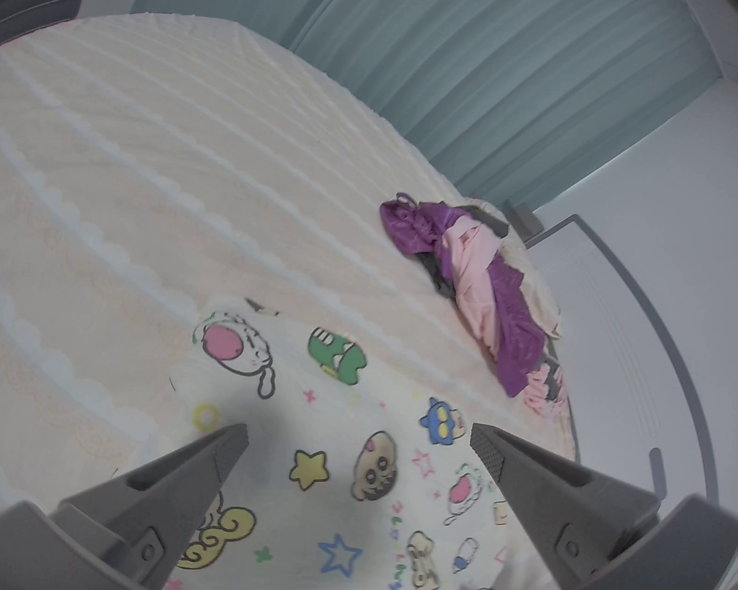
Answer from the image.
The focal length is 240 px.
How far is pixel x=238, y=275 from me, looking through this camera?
Approximately 6.7 inches.
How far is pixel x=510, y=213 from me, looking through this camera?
Approximately 56.8 inches.
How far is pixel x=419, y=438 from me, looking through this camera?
Approximately 6.7 inches.
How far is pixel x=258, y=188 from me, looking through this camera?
Approximately 9.2 inches.
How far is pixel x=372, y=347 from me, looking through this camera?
Approximately 9.0 inches.
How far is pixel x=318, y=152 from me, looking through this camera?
Approximately 14.4 inches.
